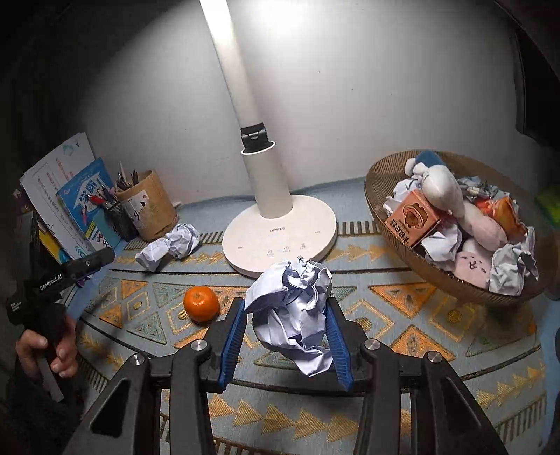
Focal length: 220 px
How much further from the camera does the spot at (x=117, y=265) appear to be than the spot at (x=449, y=232)?
Options: 102.3 cm | 58.5 cm | 33.4 cm | 19.1 cm
19.1 cm
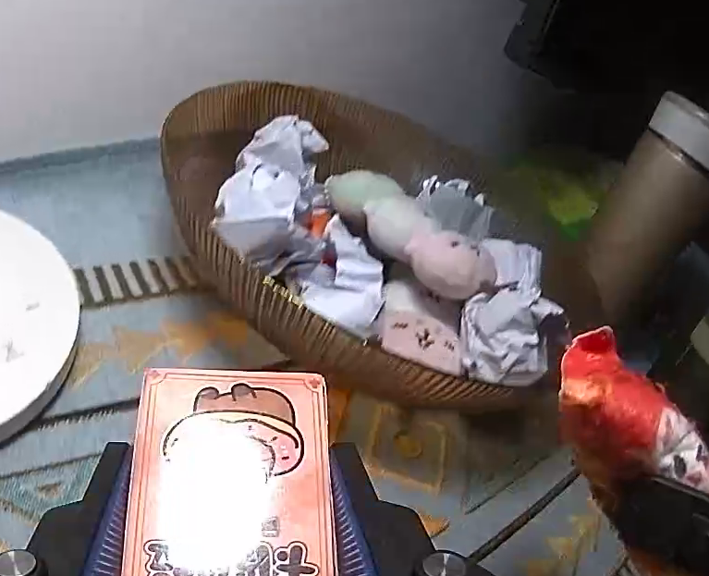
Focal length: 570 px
How much further from the camera does the spot at (x=128, y=96) appear to be than the spot at (x=31, y=475)?
Options: 22.6 cm | 7.5 cm | 4.3 cm | 13.0 cm
13.0 cm
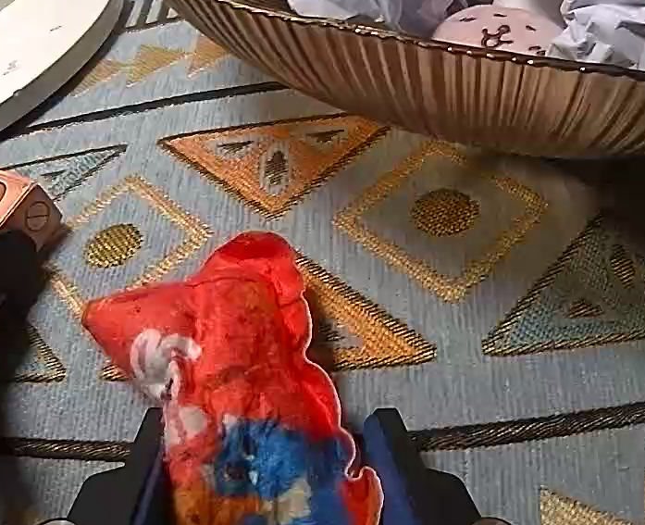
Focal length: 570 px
How much further from the camera does the spot at (x=93, y=17) appear to be than the spot at (x=199, y=434)?
Options: 12.2 cm | 5.6 cm
12.2 cm
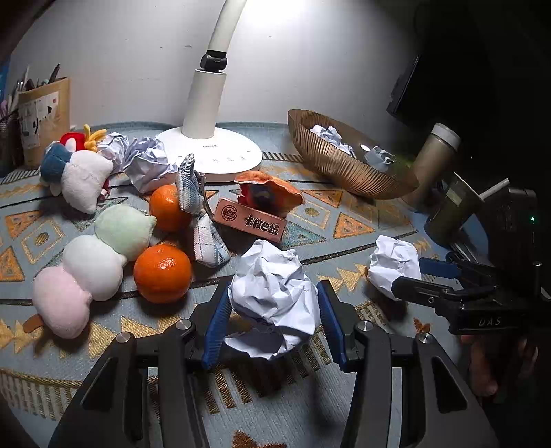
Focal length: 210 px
How much further from the camera does the spot at (x=328, y=258) appear to be than the spot at (x=153, y=365)?
Options: 6.7 cm | 3.1 cm | 14.5 cm | 1.5 cm
14.5 cm
